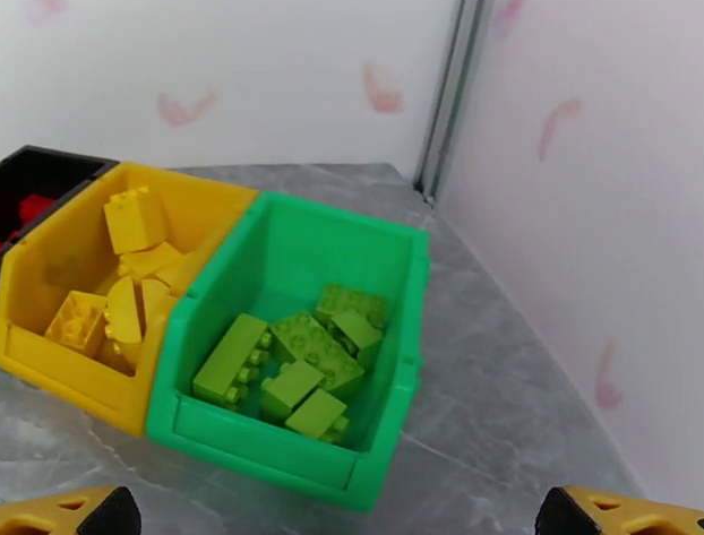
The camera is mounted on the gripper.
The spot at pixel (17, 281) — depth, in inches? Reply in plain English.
Relative to the camera, the spot at pixel (17, 281) sits at a depth of 9.1 in.
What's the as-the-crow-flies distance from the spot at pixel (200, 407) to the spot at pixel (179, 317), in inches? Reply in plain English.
The vector from the spot at pixel (200, 407) to the spot at pixel (179, 317) has a length of 1.8 in.
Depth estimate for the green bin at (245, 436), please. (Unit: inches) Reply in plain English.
The image puts the green bin at (245, 436) at a depth of 8.4 in.
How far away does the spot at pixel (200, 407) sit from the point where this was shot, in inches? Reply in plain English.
The camera sees the spot at pixel (200, 407) at a depth of 8.5 in.
